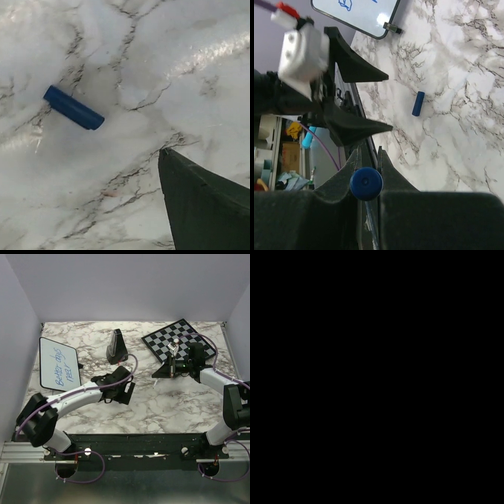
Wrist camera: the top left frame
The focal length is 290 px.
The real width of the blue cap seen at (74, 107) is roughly 1.3 centimetres.
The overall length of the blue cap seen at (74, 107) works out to 4.2 centimetres.
